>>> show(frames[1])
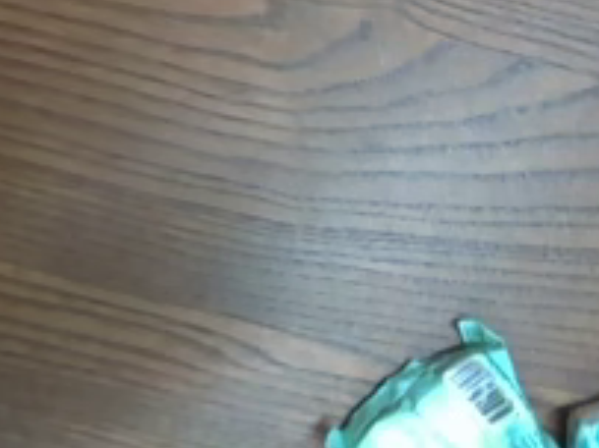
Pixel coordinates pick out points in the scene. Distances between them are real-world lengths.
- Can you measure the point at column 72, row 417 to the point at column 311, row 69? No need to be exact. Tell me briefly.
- Close to 0.16 meters.
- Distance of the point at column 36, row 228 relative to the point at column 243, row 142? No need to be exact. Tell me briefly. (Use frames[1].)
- Estimated: 0.09 meters.
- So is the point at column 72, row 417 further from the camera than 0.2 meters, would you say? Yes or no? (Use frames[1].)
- yes
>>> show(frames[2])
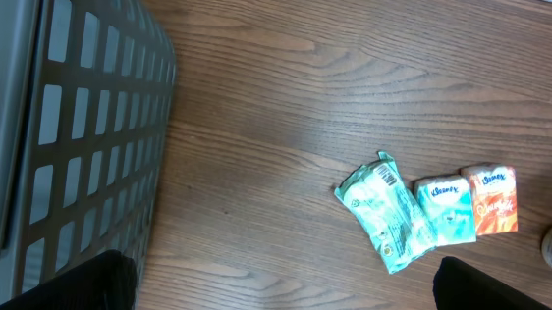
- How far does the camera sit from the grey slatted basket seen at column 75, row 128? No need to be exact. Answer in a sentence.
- The grey slatted basket seen at column 75, row 128 sits about 0.16 meters away.
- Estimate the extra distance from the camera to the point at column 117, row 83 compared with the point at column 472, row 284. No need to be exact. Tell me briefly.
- Roughly 0.12 meters.
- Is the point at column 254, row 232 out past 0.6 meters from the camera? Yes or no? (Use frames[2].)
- no
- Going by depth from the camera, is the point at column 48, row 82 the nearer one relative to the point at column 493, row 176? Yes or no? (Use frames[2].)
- yes
